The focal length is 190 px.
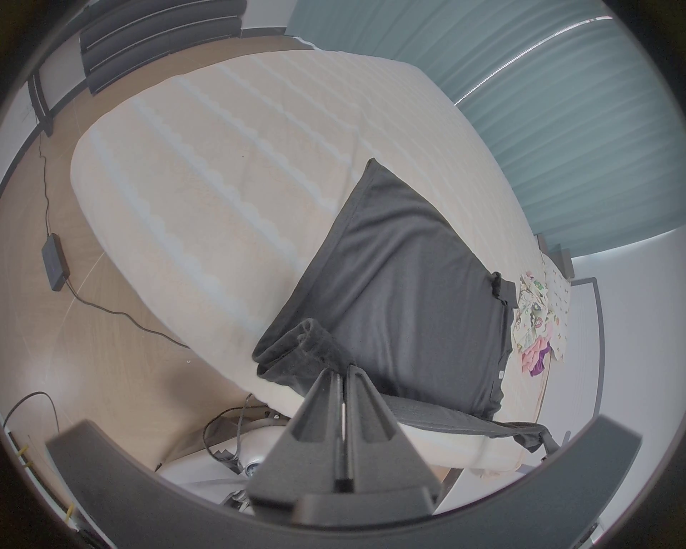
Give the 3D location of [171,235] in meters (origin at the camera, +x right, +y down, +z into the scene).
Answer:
(-0.163, -0.037, 0.138)

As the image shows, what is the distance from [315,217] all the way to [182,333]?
7.43 inches

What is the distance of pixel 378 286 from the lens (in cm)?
22.9

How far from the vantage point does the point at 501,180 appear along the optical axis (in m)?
0.753

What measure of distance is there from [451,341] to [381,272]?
0.608 ft

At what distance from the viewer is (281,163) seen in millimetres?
202

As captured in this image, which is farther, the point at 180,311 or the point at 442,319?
the point at 442,319

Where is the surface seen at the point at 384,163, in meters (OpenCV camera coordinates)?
(0.072, -0.189, 0.286)

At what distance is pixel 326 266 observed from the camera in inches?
7.99

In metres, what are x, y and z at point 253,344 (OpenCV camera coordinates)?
(-0.084, 0.067, 0.160)

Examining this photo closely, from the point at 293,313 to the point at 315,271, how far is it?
0.050 m

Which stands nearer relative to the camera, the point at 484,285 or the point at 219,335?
the point at 219,335

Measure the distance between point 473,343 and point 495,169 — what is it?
985mm

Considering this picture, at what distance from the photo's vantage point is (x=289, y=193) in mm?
201

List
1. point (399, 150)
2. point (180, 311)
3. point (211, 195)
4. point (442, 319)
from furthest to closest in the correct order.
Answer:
1. point (399, 150)
2. point (442, 319)
3. point (211, 195)
4. point (180, 311)

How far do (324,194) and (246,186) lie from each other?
9.4cm

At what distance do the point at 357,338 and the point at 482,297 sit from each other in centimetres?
33.6

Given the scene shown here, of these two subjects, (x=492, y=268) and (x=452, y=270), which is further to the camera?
(x=492, y=268)

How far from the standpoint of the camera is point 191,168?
152 mm

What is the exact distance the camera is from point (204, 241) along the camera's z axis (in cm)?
15.3

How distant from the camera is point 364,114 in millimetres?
299

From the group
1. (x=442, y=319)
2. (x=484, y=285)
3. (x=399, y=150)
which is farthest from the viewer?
(x=484, y=285)

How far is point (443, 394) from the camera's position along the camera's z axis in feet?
0.827
